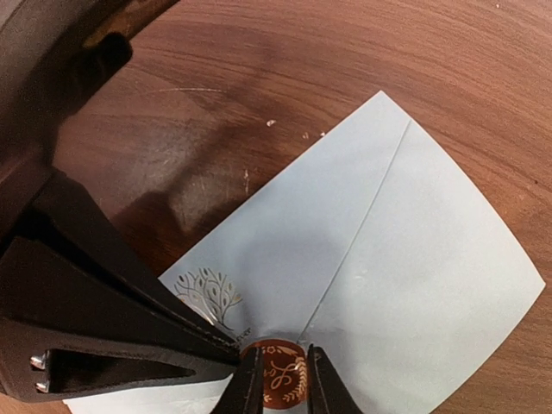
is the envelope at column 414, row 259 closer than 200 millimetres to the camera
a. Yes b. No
a

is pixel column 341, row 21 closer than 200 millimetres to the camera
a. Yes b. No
a

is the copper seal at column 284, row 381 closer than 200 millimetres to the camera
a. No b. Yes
b

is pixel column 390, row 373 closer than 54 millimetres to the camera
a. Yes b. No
b

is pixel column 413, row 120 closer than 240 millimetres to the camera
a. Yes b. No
a

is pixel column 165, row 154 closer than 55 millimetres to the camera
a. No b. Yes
a

